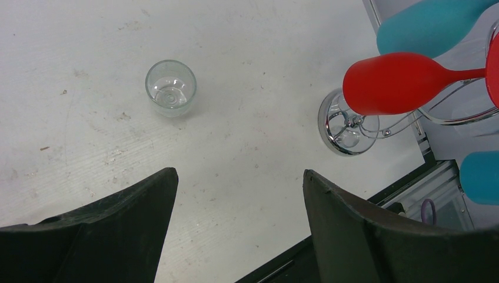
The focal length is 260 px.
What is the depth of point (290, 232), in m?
0.504
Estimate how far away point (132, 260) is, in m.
0.094
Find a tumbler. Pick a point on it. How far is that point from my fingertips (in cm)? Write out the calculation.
Where the fingertips would meet: pixel (239, 173), depth: about 14.9 cm
Tumbler: pixel (170, 88), depth: about 40.6 cm
Ahead = object depth - fingertip depth = 40.6 - 14.9 = 25.7 cm
Right of the fingertips: about -11.8 cm
Down from the fingertips: about -10.6 cm
Straight-line distance = sqrt(ahead^2 + right^2 + down^2) = sqrt(25.7^2 + (-11.8)^2 + (-10.6)^2) = 30.2 cm
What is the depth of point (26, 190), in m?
0.380
